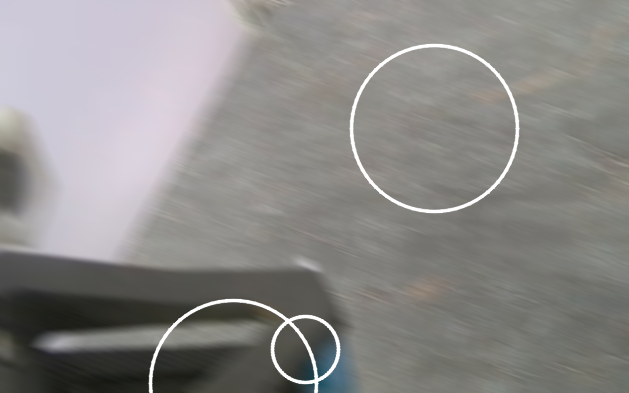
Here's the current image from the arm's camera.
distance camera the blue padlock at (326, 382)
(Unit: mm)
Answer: About 96 mm.
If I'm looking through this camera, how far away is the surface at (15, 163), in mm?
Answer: Estimated at 153 mm.
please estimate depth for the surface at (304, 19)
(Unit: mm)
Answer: Around 649 mm.
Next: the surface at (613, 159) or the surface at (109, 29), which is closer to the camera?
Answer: The nearer one is the surface at (613, 159).
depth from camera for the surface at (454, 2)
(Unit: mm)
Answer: Maybe 481 mm.
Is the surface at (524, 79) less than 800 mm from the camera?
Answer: Yes
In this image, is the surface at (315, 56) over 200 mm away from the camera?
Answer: Yes
